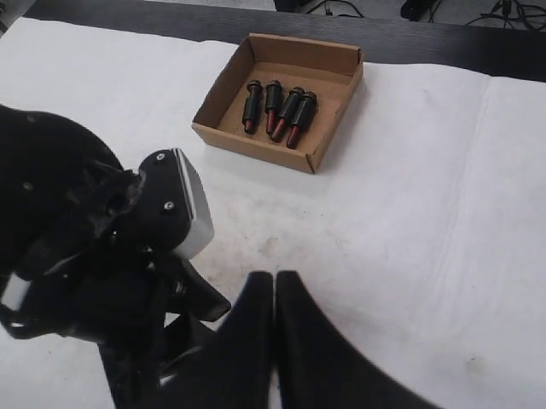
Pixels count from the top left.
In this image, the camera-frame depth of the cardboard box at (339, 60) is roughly 50.0 cm.
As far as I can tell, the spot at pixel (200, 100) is 55.5 cm from the camera.
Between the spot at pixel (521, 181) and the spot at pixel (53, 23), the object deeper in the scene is the spot at pixel (53, 23).
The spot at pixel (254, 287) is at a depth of 10.4 cm.
